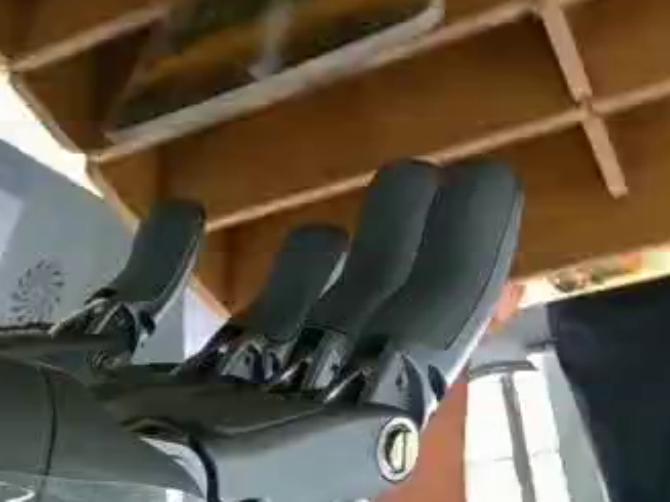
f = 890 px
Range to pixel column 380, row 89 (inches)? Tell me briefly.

From the lens, pixel column 380, row 89 is about 8.0 inches away.

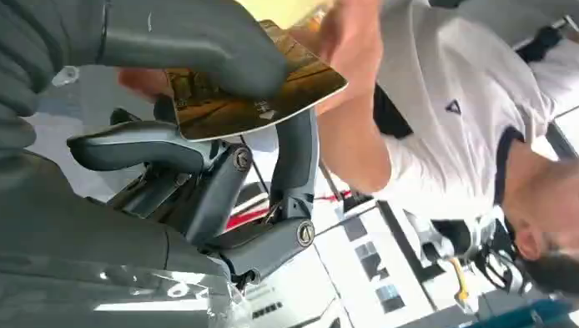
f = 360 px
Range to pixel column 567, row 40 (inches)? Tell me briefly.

From the lens, pixel column 567, row 40 is about 28.9 inches away.

